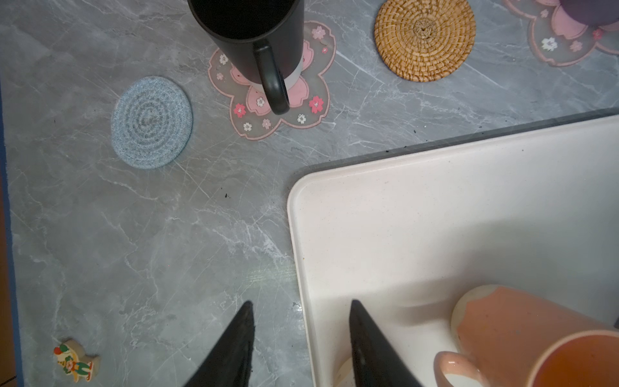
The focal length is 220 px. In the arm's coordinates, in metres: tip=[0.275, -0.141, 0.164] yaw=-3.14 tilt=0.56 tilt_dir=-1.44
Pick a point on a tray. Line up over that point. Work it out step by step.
Tray: pixel (435, 218)
Where the gripper would land: (310, 250)
Gap right in the image ≈ 0.135 m
Gap up in the image ≈ 0.033 m
Image right, in the arm's axes = (cos(yaw), sin(yaw)) = (cos(-3.14), sin(-3.14)) = (-1.000, -0.002)
Image up, in the arm's axes = (-sin(yaw), cos(yaw)) = (0.002, -1.000)
Move = gap right * image right + gap up * image up = 0.135 * (-1.000, -0.002) + 0.033 * (0.002, -1.000) = (-0.135, -0.033) m
Target = tip + move = (0.275, -0.141) + (-0.135, -0.033) = (0.140, -0.174) m
Length of the move = sqrt((-0.135)^2 + (-0.033)^2) = 0.139 m
Lined up before the move (within 0.02 m)? 0.139 >= 0.02, so no
